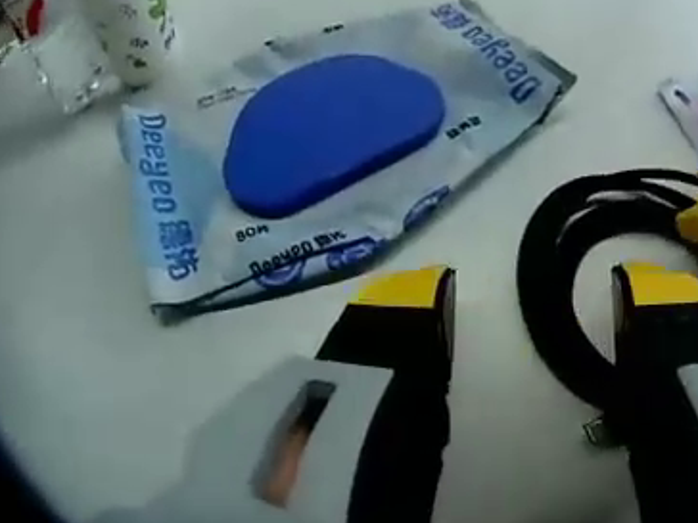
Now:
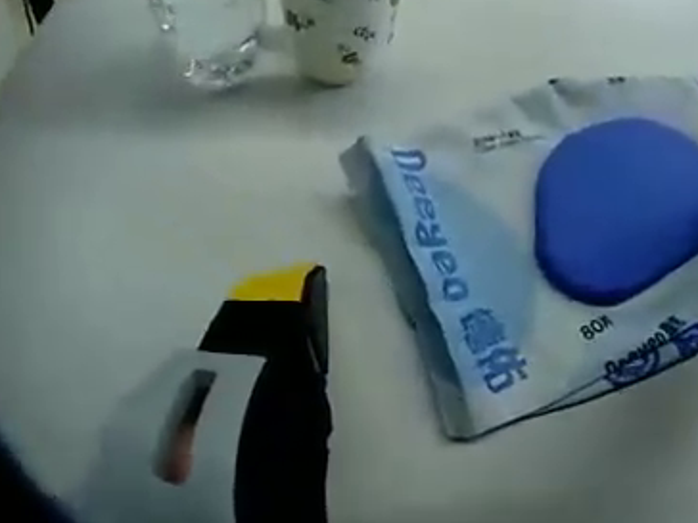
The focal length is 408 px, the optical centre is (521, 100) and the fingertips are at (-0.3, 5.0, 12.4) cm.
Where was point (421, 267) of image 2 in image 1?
[137, 190]
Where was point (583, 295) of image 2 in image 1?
[251, 209]
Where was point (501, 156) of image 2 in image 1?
[217, 108]
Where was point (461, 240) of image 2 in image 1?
[178, 172]
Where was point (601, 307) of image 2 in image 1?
[266, 219]
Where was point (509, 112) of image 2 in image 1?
[229, 74]
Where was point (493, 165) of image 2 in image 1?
[209, 116]
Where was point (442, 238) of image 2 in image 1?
[164, 171]
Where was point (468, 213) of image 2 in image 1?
[187, 153]
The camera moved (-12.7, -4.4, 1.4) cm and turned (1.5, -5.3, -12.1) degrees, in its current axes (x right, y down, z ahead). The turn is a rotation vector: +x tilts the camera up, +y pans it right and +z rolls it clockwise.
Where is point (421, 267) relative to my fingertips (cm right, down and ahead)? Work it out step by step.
Same point in image 1: (137, 190)
Lens distortion: too large to triangulate
Depth ≈ 11.3 cm
Right of the camera ≈ -3.0 cm
Down from the camera ≈ 5.0 cm
Offset = (right, down, depth) - fingertips = (-3.0, 5.0, 11.3) - (-0.3, 5.0, 12.4) = (-2.7, 0.0, -1.1) cm
If I closed now, would that point be between the fingertips? maybe
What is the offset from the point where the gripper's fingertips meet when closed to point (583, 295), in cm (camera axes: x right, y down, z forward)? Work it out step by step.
Same point in image 1: (251, 209)
Lens distortion: too large to triangulate
Depth ≈ 13.0 cm
Right of the camera ≈ 2.2 cm
Down from the camera ≈ 6.8 cm
Offset = (right, down, depth) - fingertips = (2.2, 6.8, 13.0) - (-0.3, 5.0, 12.4) = (2.5, 1.8, 0.6) cm
If I closed now, would that point be between the fingertips? maybe
